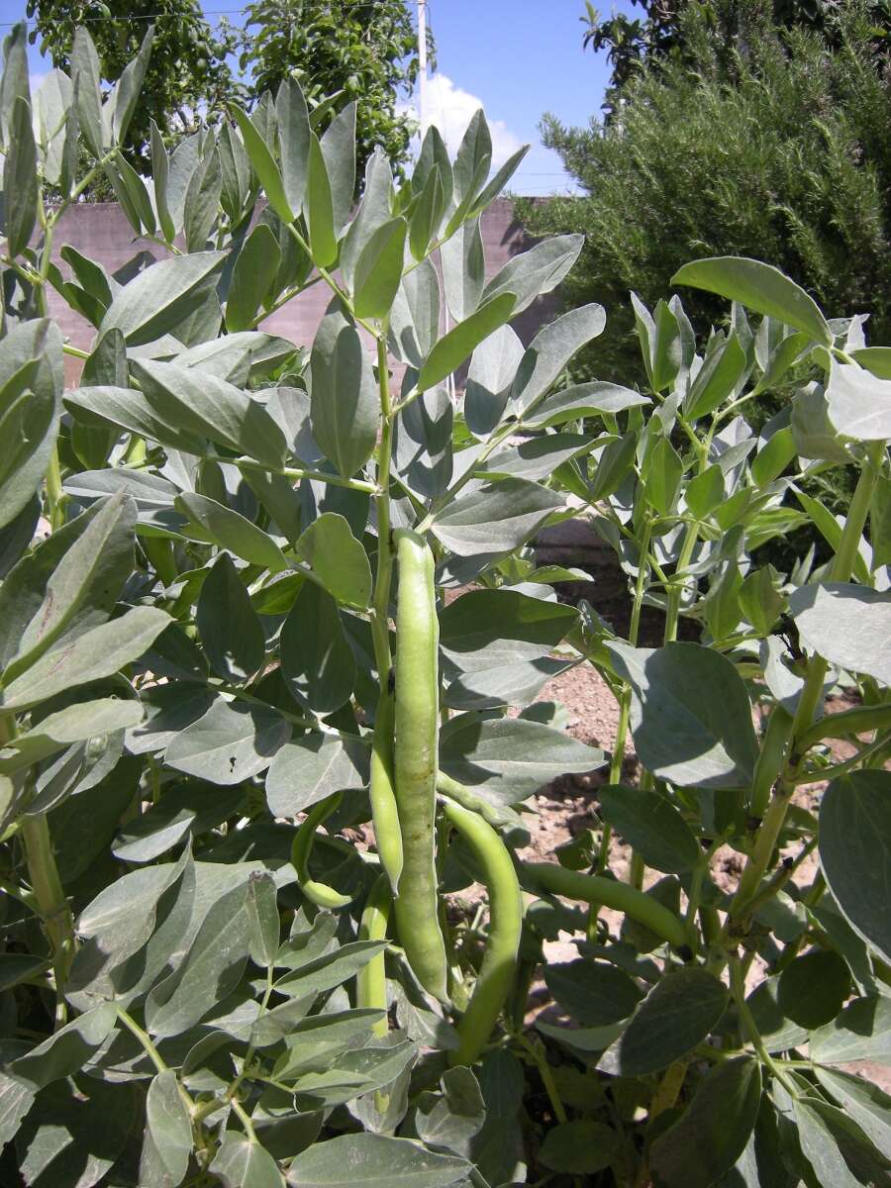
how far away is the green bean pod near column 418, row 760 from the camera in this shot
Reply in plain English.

Along the camera's viewing axis, the green bean pod near column 418, row 760 is 54.7 centimeters out.

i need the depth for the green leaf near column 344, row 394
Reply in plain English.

The distance between the camera and the green leaf near column 344, row 394 comes out to 53.5 centimeters.

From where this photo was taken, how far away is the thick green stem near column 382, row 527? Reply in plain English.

Measured from the camera, the thick green stem near column 382, row 527 is 57.4 centimeters away.

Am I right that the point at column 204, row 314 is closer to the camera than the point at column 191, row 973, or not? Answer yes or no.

No.

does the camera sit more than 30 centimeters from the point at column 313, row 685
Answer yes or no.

Yes.

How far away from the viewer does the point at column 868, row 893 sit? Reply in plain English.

From where the picture was taken, the point at column 868, row 893 is about 53.9 centimeters away.

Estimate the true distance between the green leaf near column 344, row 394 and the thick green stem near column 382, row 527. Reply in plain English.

A string stretched from the green leaf near column 344, row 394 to the thick green stem near column 382, row 527 would measure 6.8 centimeters.

